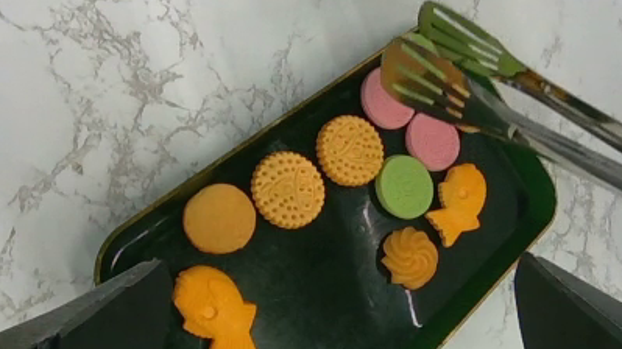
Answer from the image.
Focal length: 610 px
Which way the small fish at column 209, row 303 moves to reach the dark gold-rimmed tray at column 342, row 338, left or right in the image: right.
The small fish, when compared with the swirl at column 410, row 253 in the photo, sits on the left.
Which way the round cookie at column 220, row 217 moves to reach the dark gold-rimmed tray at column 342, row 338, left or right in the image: right.
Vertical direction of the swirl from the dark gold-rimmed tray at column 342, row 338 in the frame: up
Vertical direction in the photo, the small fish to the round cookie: up.
